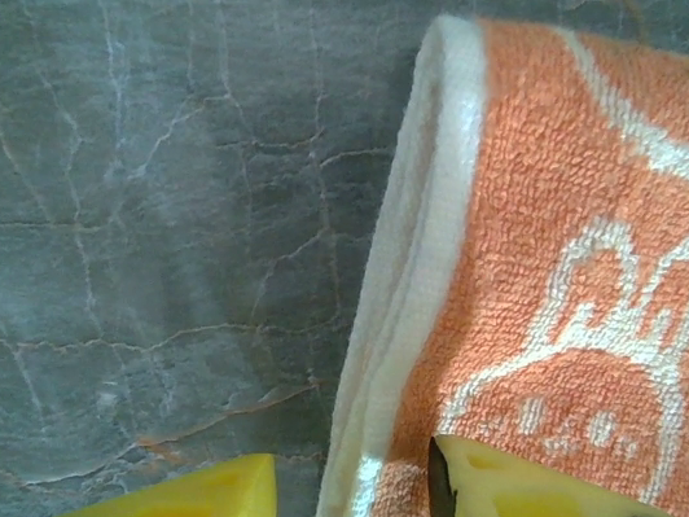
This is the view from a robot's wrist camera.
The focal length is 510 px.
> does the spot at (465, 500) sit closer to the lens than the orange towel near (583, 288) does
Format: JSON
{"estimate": true}
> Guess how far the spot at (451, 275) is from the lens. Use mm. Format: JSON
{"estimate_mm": 86}
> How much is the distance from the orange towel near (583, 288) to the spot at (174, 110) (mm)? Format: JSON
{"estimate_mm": 79}
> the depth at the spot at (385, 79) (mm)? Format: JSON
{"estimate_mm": 93}
